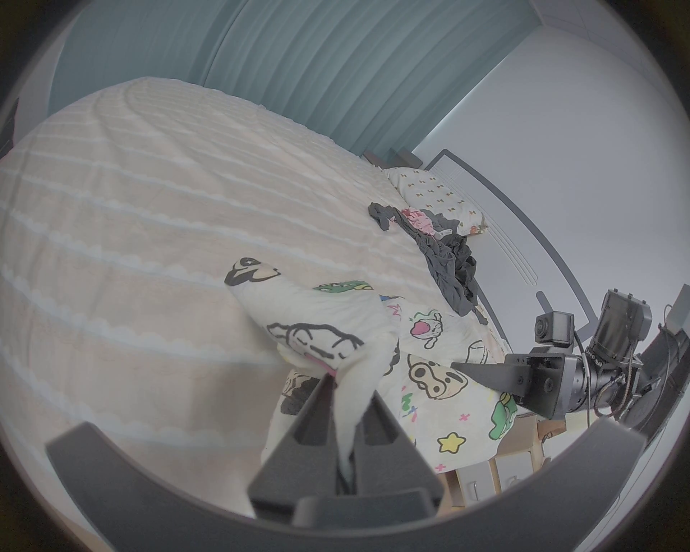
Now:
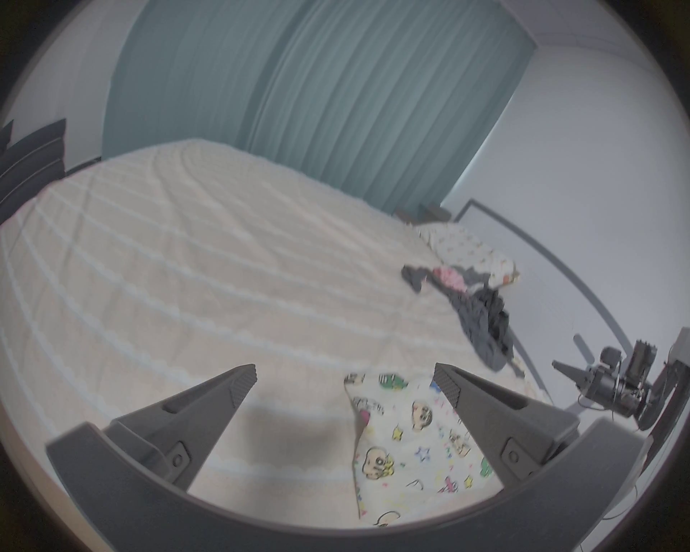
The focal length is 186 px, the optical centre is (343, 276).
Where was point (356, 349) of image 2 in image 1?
[317, 283]
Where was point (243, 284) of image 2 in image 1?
[178, 212]
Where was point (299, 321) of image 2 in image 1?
[246, 251]
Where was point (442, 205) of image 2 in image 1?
[414, 152]
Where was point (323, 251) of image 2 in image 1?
[280, 179]
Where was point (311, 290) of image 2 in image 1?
[263, 218]
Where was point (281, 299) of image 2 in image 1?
[224, 227]
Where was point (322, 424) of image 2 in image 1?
[278, 374]
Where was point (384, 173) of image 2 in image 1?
[354, 112]
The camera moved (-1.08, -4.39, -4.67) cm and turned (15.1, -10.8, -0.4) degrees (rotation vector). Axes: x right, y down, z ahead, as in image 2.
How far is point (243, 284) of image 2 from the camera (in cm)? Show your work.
In image 1: (178, 212)
Lens distortion: too large to triangulate
Depth by eye ≈ 29.6 cm
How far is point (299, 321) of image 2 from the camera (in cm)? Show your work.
In image 1: (246, 251)
Lens distortion: too large to triangulate
Depth by eye ≈ 29.8 cm
